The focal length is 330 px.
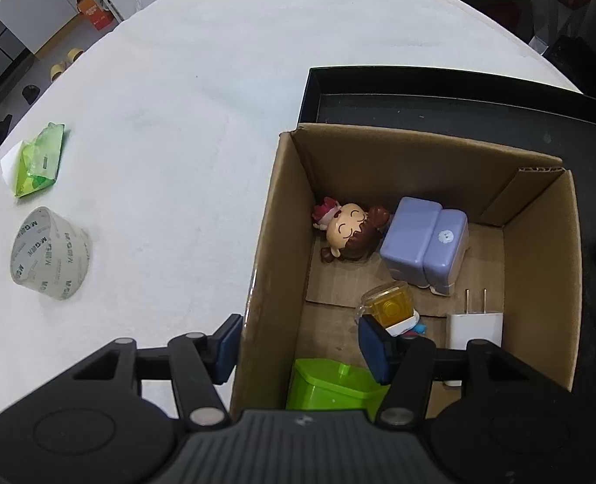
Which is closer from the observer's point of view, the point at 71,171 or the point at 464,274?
the point at 464,274

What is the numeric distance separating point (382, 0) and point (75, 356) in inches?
20.26

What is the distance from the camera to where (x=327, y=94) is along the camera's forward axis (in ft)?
0.88

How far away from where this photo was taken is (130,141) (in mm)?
313

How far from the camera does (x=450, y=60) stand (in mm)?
253

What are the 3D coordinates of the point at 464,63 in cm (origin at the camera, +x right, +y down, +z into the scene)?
(16.0, -17.4, 24.9)

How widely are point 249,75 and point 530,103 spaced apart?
0.27 metres

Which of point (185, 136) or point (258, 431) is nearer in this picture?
point (258, 431)

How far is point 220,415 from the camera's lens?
0.199 feet

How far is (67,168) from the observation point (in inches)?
13.24

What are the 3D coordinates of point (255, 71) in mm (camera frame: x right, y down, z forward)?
(-44, -175, 300)

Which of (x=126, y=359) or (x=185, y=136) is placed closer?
(x=126, y=359)

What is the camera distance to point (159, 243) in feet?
0.85

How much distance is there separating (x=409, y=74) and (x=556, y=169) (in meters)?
0.15

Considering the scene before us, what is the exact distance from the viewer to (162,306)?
241 millimetres

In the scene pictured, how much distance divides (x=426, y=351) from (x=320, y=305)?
127 mm

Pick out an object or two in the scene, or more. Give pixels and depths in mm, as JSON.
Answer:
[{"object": "white tablecloth", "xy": [197, 106], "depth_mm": 302}, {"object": "black tray", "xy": [437, 102], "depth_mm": 241}, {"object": "white plug charger", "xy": [474, 328], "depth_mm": 165}, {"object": "yellow toy", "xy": [389, 309], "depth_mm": 176}, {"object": "green plastic container", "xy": [333, 383], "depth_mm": 147}, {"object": "purple case", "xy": [424, 248], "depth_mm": 164}]

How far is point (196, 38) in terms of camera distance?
1.151 ft
